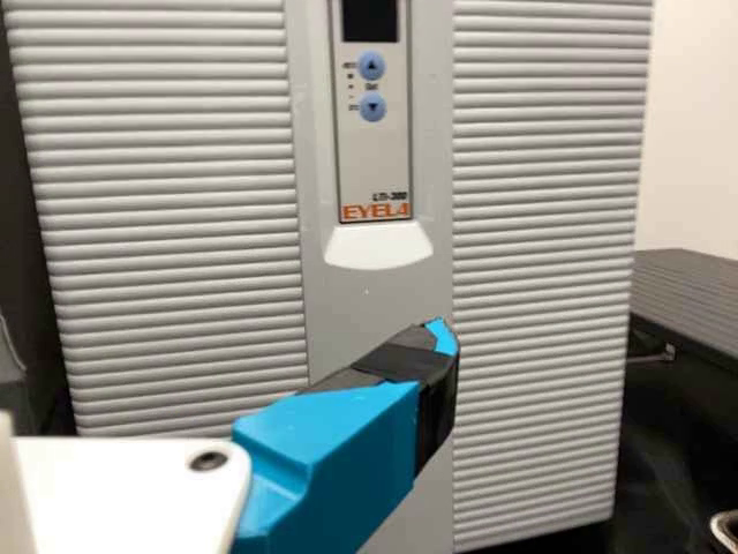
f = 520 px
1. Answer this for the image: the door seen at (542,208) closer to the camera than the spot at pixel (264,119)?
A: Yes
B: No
B
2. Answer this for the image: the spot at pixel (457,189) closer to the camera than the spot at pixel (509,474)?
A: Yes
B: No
A
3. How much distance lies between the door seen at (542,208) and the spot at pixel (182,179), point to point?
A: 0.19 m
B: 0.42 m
A
